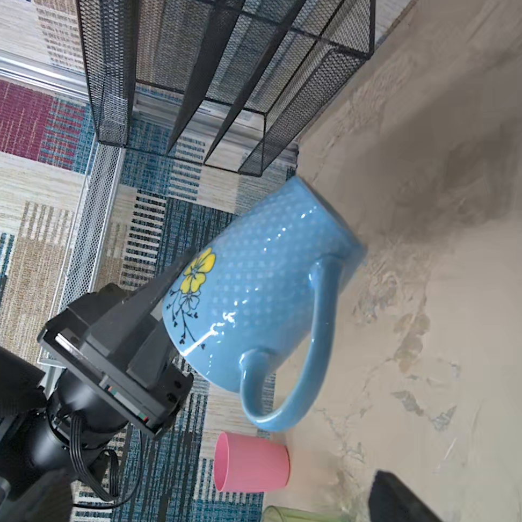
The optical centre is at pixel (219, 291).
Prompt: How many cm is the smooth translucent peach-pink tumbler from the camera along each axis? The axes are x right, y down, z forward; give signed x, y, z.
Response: 4.9, 23.8, 54.0

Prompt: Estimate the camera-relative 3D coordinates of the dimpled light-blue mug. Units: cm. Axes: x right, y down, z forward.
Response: 1.5, 0.2, 15.4

